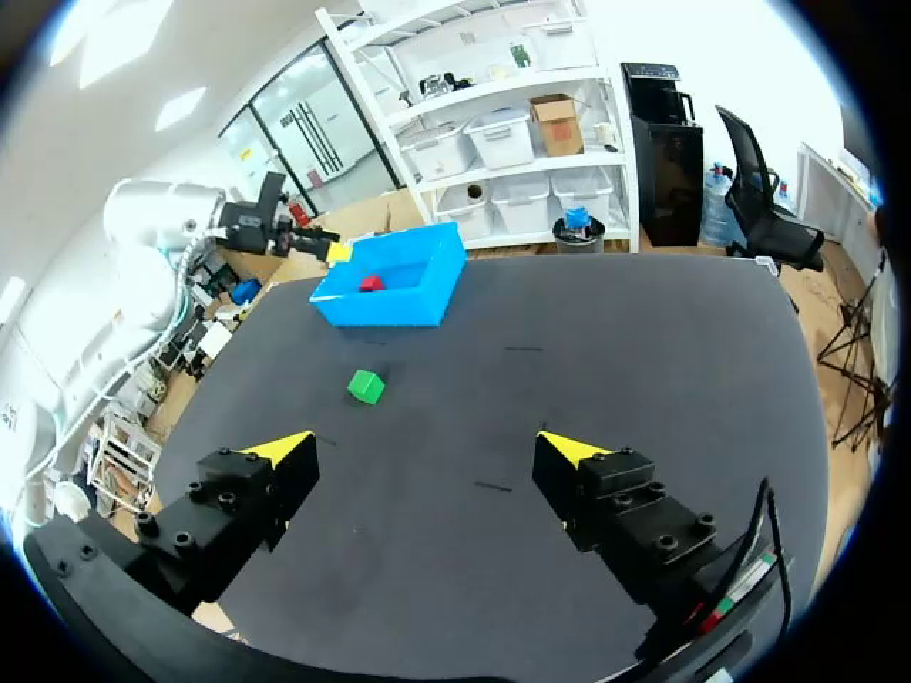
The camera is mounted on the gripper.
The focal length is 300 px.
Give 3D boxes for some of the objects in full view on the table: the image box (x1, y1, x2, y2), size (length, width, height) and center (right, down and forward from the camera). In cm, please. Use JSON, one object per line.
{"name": "green cube", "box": [347, 370, 386, 404], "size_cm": [3.6, 3.0, 2.7], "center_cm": [-10.9, 6.0, 36.4]}

